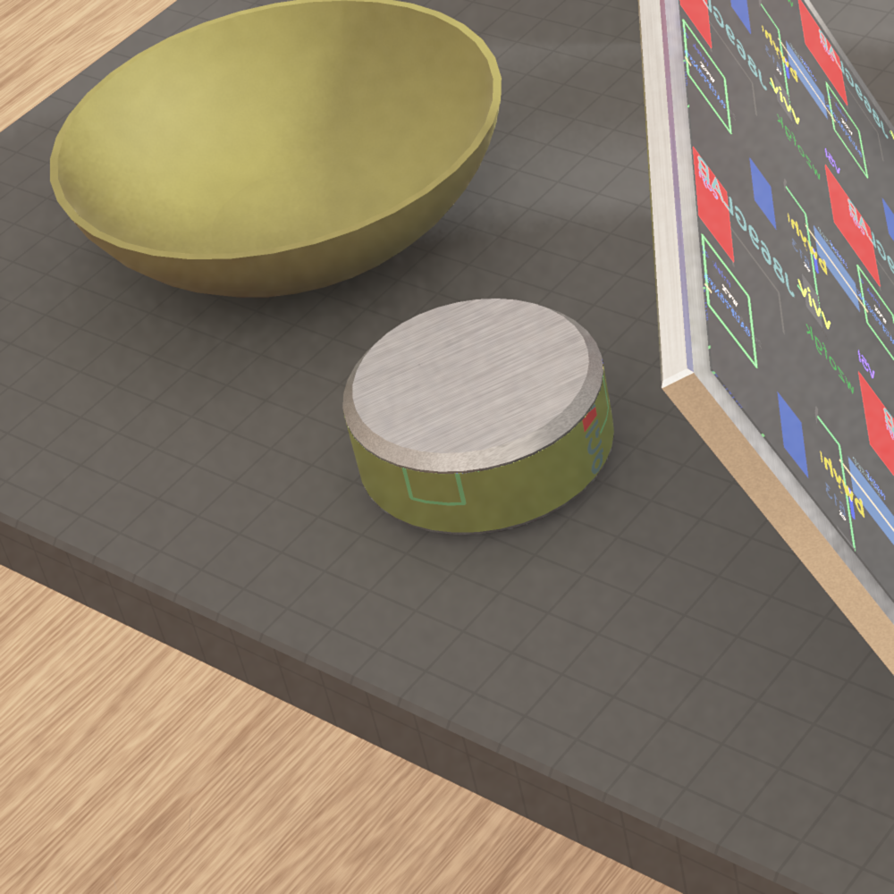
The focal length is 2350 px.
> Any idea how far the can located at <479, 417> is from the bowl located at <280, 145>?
23.4 centimetres.
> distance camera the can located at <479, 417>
73.5 centimetres.
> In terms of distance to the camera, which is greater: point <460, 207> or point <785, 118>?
Point <460, 207>.
